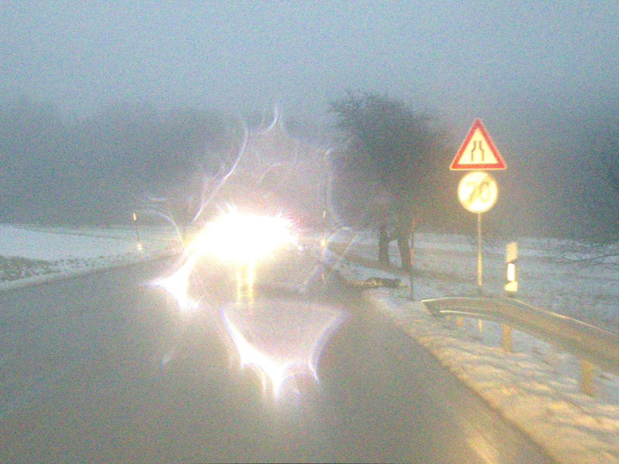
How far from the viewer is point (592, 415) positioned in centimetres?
959

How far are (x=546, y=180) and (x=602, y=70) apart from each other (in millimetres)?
1680

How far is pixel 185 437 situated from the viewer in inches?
354

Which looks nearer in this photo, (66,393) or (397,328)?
(66,393)

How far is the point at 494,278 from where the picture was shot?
14.8 meters

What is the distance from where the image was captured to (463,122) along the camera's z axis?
61.7 feet

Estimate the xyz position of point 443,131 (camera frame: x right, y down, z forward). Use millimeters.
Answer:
(1905, -1420, 18803)

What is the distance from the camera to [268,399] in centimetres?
1093

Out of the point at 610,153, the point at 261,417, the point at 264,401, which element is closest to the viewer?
the point at 261,417

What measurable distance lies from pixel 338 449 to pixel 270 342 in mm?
7271

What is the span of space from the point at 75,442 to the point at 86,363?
4.63 metres

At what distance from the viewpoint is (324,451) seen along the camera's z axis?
28.0 feet

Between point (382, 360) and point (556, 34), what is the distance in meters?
6.55

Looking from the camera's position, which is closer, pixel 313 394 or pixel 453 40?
pixel 313 394

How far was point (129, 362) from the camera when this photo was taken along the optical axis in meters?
13.7

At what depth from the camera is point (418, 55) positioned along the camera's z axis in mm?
18820

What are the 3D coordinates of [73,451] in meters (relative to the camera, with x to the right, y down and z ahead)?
(-1.53, 1.41, 8.57)

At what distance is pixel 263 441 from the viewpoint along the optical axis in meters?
8.88

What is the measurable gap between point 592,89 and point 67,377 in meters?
9.22

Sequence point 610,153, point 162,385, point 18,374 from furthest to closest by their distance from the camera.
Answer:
point 610,153 → point 18,374 → point 162,385

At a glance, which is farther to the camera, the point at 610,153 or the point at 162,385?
the point at 610,153

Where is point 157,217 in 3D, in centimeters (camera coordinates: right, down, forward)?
(-748, -70, 6524)

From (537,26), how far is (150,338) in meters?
6.91
